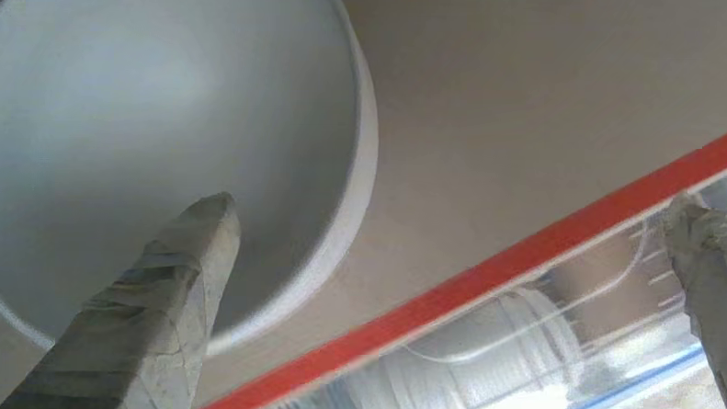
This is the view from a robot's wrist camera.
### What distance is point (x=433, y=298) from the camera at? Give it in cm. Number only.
17.9

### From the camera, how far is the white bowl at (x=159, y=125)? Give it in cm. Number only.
17.9

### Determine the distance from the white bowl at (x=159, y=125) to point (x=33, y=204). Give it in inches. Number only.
1.6

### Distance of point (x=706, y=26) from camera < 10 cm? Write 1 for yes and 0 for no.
0

